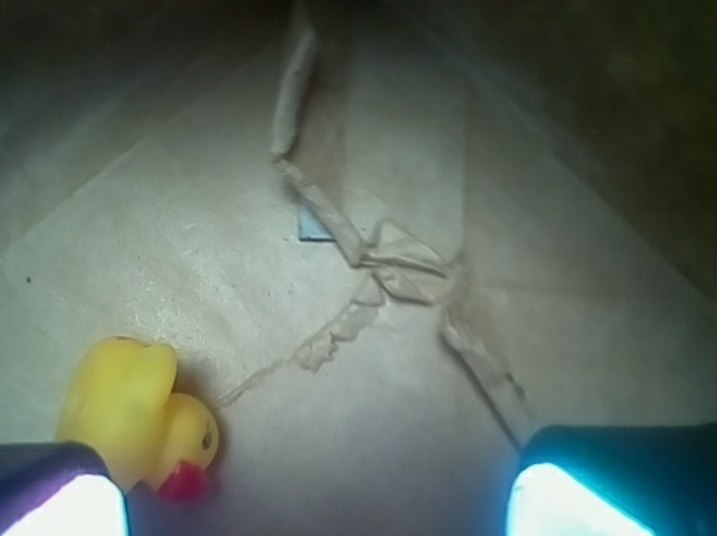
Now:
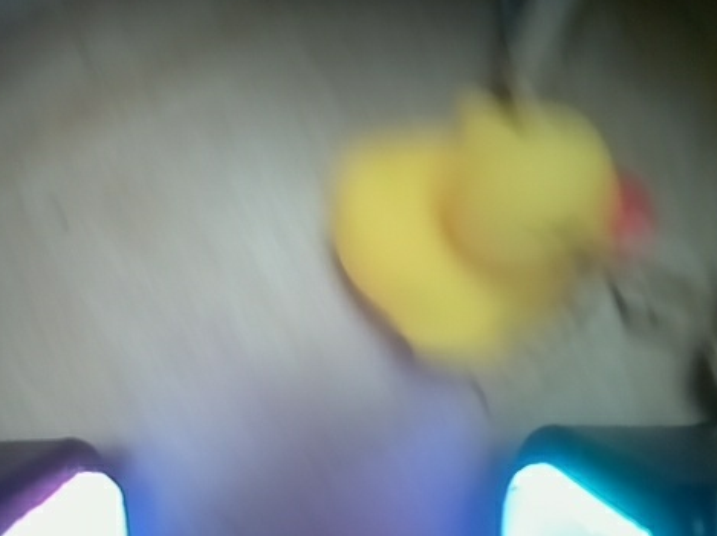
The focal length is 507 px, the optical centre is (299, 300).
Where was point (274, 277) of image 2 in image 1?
[178, 301]
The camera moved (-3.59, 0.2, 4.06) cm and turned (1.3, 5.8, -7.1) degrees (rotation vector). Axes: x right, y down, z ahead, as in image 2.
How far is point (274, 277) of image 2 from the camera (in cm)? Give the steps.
In image 1: (178, 301)
Lens distortion: small
Corrected for the turn = (178, 301) rotated by (-1.3, -5.8, 7.1) degrees = (122, 294)
Shift in x = 122 - 274 = -152 px
Pixels from centre = 122 - 299 = -177 px
Depth = (focal length × move right - pixels from centre × move ahead) / shift = (507 × (-3.59) - (-177) × 4.06) / (-152) = (-1820.13 - (-718.62)) / (-152) = -1101.51 / (-152) = 7.2 cm
